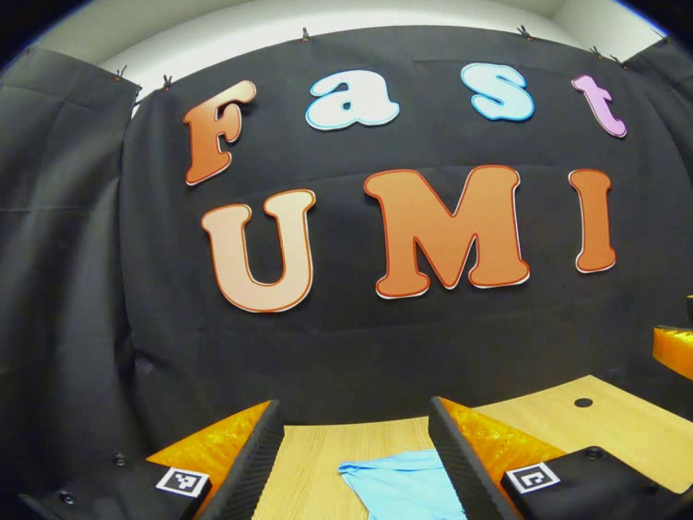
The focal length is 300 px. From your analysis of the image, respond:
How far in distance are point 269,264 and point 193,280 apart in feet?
0.79

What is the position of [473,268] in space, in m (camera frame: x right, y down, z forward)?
(0.286, 0.018, 0.623)

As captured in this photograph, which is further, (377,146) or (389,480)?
(377,146)

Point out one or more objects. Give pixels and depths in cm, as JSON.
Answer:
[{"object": "shirt", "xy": [409, 492], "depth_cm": 35.6}]

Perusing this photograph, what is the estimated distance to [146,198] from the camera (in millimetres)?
739

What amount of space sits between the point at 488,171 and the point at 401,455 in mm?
755

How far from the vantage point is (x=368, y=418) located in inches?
26.37

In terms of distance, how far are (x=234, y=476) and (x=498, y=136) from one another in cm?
82.4

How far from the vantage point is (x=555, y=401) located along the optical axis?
1.804ft

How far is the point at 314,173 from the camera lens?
68.6cm

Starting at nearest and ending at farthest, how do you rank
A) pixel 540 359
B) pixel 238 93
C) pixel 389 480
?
pixel 389 480 < pixel 540 359 < pixel 238 93

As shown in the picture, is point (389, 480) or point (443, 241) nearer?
point (389, 480)

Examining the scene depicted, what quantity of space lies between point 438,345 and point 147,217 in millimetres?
901

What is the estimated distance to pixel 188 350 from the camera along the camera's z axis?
69.9 cm

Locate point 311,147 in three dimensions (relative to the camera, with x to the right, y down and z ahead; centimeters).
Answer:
(-8.7, -32.3, 69.0)

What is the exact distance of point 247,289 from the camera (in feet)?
2.30

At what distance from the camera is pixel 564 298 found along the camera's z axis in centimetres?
60.1

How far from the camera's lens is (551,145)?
597mm
